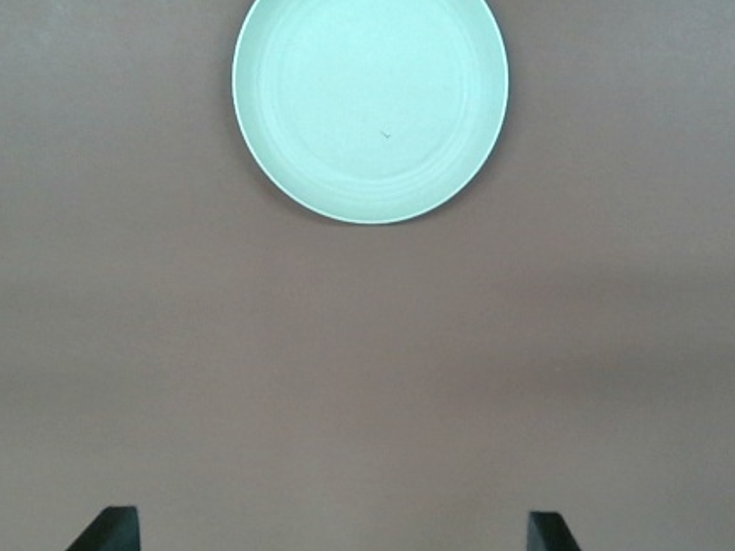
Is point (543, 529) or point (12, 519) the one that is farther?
point (12, 519)

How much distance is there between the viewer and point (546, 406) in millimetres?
640

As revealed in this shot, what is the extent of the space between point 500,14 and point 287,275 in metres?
0.292

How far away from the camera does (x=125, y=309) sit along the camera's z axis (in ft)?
2.022

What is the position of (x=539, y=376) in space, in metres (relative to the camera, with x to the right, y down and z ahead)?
(0.167, 0.097, 0.632)

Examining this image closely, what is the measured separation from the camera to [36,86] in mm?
568

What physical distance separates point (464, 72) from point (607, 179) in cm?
16.1

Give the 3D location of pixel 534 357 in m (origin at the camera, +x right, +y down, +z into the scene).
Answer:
(0.160, 0.078, 0.628)

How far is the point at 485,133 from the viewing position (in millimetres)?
565

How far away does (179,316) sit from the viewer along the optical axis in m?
0.618

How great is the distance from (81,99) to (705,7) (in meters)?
0.537

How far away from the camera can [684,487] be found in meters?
0.662

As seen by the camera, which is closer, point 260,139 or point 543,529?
point 543,529

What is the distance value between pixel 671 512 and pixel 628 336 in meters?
0.204

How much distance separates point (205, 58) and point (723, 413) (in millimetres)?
592

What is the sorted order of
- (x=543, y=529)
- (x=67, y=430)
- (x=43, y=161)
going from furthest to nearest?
1. (x=67, y=430)
2. (x=43, y=161)
3. (x=543, y=529)

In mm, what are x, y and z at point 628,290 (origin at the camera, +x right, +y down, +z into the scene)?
(245, 14, 611)

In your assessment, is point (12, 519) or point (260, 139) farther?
point (12, 519)

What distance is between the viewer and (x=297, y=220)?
0.596 metres

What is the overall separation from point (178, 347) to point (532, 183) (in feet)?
1.183

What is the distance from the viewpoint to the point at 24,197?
591 millimetres

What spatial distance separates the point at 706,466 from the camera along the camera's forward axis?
65.6 centimetres

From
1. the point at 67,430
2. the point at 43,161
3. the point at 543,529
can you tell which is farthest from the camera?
the point at 67,430
